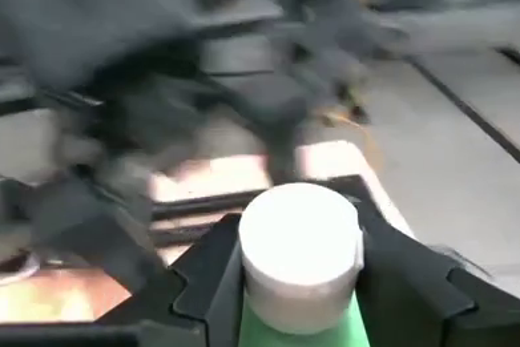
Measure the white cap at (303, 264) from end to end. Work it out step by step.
Real span ≈ 3.3 cm
Endpoints: (293, 183), (313, 332)
Span in the image = √((313 − 293)² + (332 − 183)²) = 150 px
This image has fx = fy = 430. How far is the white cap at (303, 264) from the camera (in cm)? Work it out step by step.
Depth = focal length × real span / span in the image = 430 × 3.3 / 150 = 9.5 cm
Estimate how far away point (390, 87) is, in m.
2.754
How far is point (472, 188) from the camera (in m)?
1.938
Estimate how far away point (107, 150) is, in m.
0.167
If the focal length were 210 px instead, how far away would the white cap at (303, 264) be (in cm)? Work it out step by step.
Depth = focal length × real span / span in the image = 210 × 3.3 / 150 = 4.6 cm
